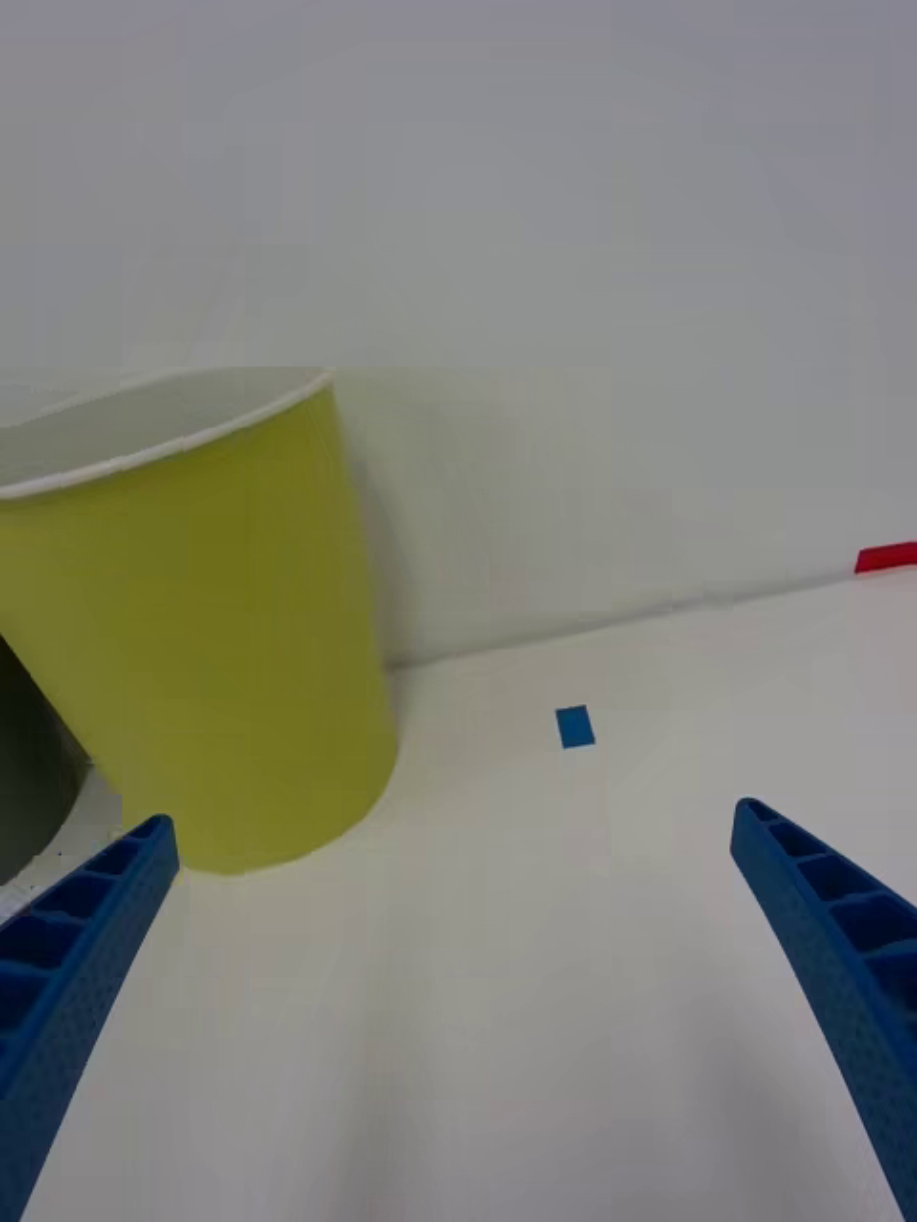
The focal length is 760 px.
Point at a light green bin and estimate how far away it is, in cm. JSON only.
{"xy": [201, 623], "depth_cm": 32.1}
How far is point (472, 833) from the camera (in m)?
0.394
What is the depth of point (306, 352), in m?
0.446
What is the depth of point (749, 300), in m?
0.446
